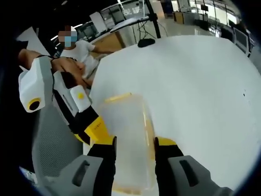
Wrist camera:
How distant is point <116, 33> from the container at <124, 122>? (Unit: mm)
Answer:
~1928 millimetres.
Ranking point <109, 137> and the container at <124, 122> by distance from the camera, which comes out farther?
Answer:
The container at <124, 122>.
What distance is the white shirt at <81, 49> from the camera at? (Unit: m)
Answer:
~0.71 metres.
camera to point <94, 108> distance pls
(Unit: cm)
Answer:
~28 centimetres.
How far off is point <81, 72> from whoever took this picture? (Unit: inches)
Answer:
~5 inches.
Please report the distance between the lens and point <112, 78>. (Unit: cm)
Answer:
~33 centimetres.
